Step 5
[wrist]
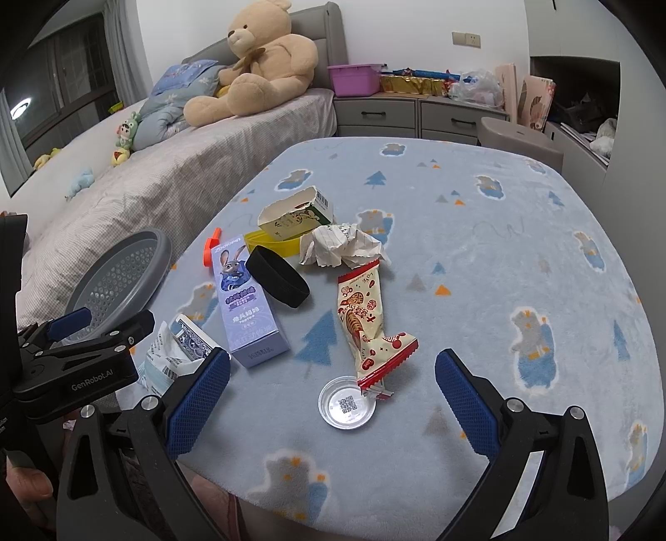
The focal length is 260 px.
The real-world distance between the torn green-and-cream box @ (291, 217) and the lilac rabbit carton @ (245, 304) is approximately 10 cm.
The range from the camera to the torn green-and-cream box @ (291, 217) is 26 cm.
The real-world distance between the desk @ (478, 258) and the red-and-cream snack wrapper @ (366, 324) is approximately 16 cm.
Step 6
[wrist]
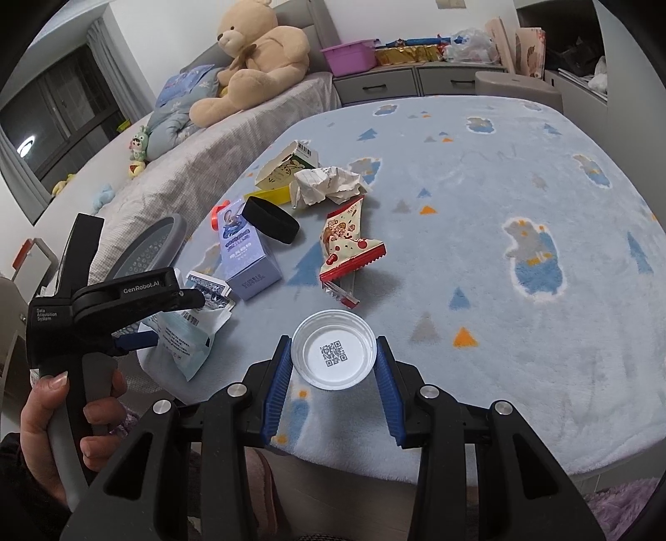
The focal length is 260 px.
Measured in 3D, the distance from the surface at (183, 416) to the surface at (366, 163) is 34 cm.
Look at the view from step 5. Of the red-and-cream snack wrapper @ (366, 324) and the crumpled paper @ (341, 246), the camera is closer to the red-and-cream snack wrapper.
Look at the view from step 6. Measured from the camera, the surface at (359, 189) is 25 cm away.
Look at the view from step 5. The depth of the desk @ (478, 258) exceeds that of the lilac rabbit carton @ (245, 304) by 4 cm.
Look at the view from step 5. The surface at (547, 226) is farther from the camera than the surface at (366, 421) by 12 cm.
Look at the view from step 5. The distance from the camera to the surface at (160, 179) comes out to 51 cm.
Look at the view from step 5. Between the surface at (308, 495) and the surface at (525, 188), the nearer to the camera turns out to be the surface at (308, 495).
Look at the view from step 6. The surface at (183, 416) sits 6 cm from the camera.
